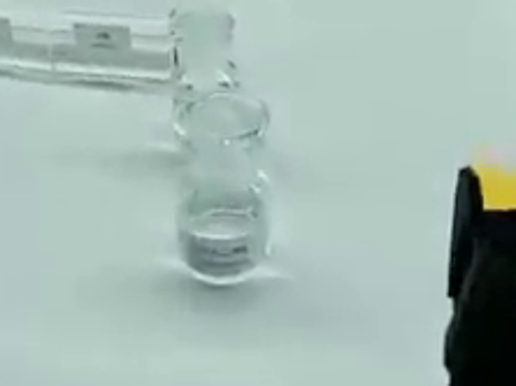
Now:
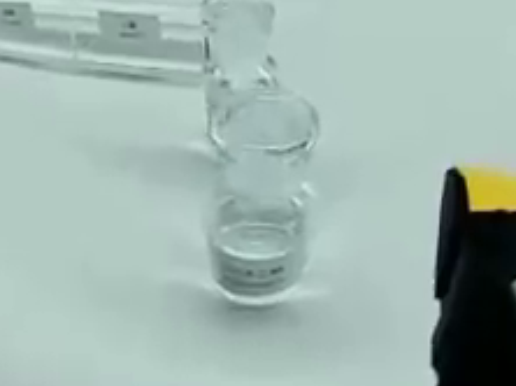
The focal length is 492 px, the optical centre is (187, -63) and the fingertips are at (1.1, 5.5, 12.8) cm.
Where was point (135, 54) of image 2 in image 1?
[108, 64]
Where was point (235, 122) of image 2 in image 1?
[194, 114]
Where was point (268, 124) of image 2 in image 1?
[222, 115]
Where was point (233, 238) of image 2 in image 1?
[198, 224]
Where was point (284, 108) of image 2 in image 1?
[237, 102]
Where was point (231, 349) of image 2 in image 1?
[201, 329]
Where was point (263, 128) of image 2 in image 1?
[218, 118]
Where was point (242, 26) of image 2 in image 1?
[204, 35]
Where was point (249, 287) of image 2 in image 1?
[215, 266]
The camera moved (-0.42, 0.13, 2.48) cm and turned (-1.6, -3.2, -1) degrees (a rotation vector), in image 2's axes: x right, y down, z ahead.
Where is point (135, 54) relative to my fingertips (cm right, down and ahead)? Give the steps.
In image 1: (108, 64)
Lens distortion: small
With the camera's turn undone = (108, 64) rotated by (1.6, 3.2, 1) degrees = (134, 47)
Parallax in y = 47 - 54 = -7 px, too small to triangulate
Estimated depth ≈ 37.8 cm
Right of the camera ≈ -4.0 cm
Down from the camera ≈ 9.2 cm
Offset = (right, down, depth) - fingertips = (-4.0, 9.2, 37.8) - (1.1, 5.5, 12.8) = (-5.1, 3.7, 25.0) cm
Would closing now pinch that exact spot? no
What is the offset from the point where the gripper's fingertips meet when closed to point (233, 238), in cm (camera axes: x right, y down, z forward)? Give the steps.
In image 1: (198, 224)
Lens distortion: too large to triangulate
Estimated depth ≈ 16.5 cm
Right of the camera ≈ 1.8 cm
Down from the camera ≈ 11.7 cm
Offset = (right, down, depth) - fingertips = (1.8, 11.7, 16.5) - (1.1, 5.5, 12.8) = (0.7, 6.2, 3.7) cm
Would closing now pinch that exact spot? no
